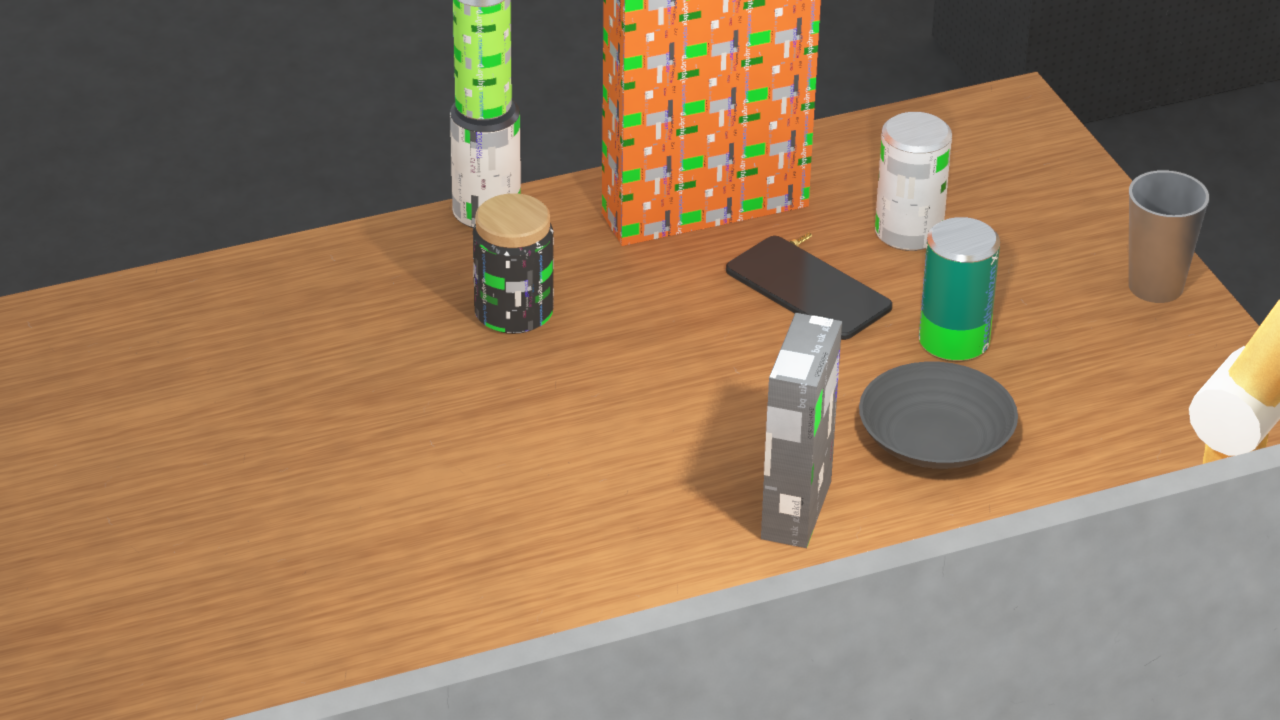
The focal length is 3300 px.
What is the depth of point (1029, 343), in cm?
305.8
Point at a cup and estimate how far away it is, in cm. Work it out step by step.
Location: (1163, 232)
Edge pixels: (1167, 301), (1169, 171)
Size in pixels = √((1169 − 1167)² + (301 − 171)²) = 130 px
Real size ≈ 12.2 cm
Distance from the camera = focal length × real size / size in pixels = 3300 × 12.2 / 130 = 309.7 cm
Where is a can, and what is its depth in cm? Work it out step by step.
Location: (483, 160)
Edge pixels: (451, 164), (519, 162)
Size in pixels = √((519 − 451)² + (164 − 162)²) = 68 px
Real size ≈ 6.5 cm
Distance from the camera = focal length × real size / size in pixels = 3300 × 6.5 / 68 = 315.4 cm
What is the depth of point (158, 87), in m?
4.816
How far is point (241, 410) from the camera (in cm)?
296.5
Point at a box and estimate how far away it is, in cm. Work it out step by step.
Location: (800, 429)
Edge pixels: (792, 545), (807, 315)
Size in pixels = √((807 − 792)² + (545 − 315)²) = 230 px
Real size ≈ 20.2 cm
Distance from the camera = focal length × real size / size in pixels = 3300 × 20.2 / 230 = 289.8 cm
